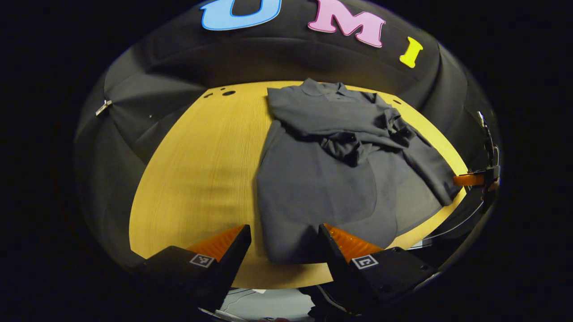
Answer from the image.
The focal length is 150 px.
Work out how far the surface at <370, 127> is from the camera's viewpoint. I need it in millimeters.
~253 millimeters.
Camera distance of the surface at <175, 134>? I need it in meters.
~0.296 meters.
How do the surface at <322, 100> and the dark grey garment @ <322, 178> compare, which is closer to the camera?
The dark grey garment @ <322, 178>.
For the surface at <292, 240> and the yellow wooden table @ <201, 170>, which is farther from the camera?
The yellow wooden table @ <201, 170>.
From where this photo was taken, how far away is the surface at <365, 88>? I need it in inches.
~23.3 inches.
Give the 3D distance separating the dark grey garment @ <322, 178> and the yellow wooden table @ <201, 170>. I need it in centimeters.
~20.2 centimeters.
